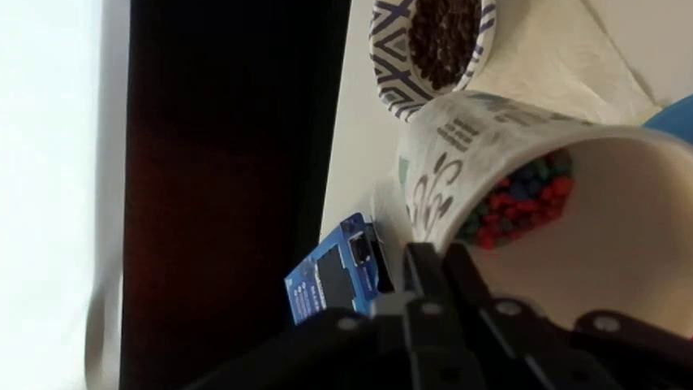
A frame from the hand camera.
Tell me how far into the scene the tilted cup near x=604, y=231 sits, measured from the camera.
A) 0.23 meters
B) 0.52 meters
C) 0.15 meters
D) 0.34 meters
A
Under 2.5 meters from the camera, the spot at x=110, y=324?
A) Yes
B) No
A
From the camera's point of view, is the spot at x=35, y=374 or the spot at x=493, y=159 farther away?
A) the spot at x=493, y=159
B) the spot at x=35, y=374
B
Find the depth of the spot at x=574, y=288.
A) 0.36 meters
B) 0.23 meters
B
From the camera's point of view, is the spot at x=179, y=72 or the spot at x=602, y=31 farther away?
A) the spot at x=602, y=31
B) the spot at x=179, y=72
B
Depth estimate for the spot at x=140, y=180, please.
A) 1.17 meters
B) 0.57 meters
A
